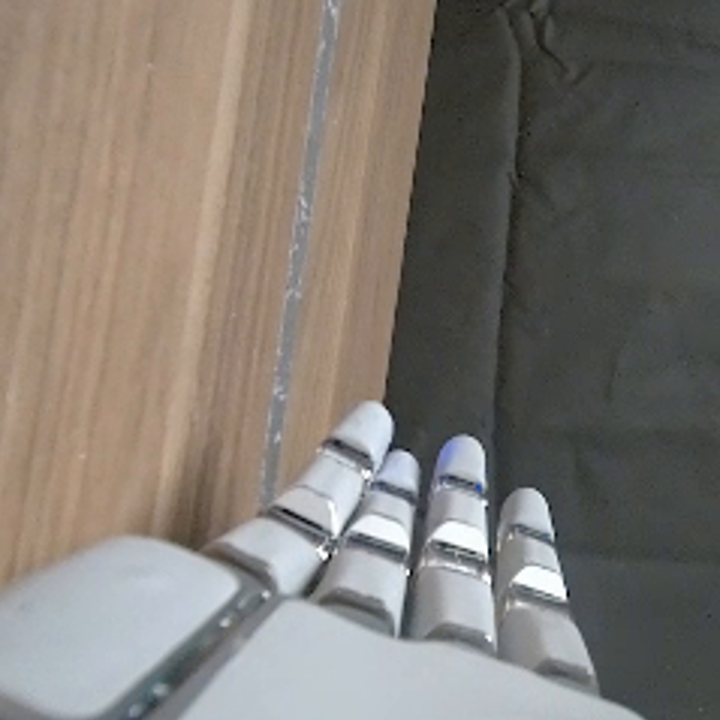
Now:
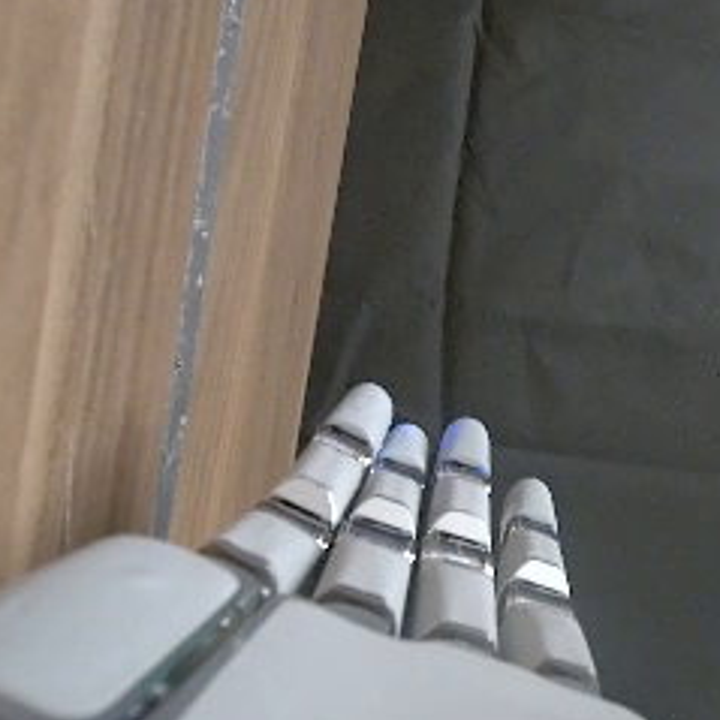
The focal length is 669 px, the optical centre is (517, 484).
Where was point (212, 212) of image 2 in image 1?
[287, 376]
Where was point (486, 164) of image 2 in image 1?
[526, 293]
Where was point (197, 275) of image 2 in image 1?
[275, 432]
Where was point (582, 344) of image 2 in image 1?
[628, 450]
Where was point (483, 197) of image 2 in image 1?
[525, 323]
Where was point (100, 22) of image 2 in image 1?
[203, 252]
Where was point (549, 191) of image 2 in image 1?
[586, 311]
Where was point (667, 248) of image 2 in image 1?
[703, 353]
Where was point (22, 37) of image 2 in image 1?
[147, 281]
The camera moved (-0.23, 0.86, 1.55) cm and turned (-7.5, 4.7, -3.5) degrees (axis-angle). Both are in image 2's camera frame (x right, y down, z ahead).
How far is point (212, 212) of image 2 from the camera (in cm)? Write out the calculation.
In image 1: (287, 376)
Lens distortion: small, but non-square pixels can throw off triangulation
Estimated depth ~ 23.4 cm
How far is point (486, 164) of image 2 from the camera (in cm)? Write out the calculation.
In image 1: (526, 293)
Lens distortion: small, but non-square pixels can throw off triangulation
Estimated depth ~ 48.2 cm
